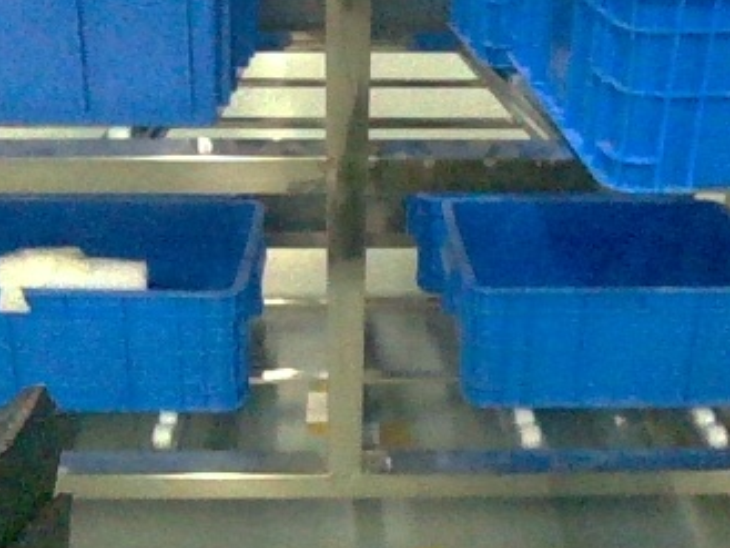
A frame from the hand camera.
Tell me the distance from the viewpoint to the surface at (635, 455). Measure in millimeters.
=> 1077
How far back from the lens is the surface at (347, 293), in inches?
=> 35.4
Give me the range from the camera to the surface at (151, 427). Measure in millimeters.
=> 1182
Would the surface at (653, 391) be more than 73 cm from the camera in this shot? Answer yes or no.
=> Yes.
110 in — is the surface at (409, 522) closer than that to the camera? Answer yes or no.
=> Yes.
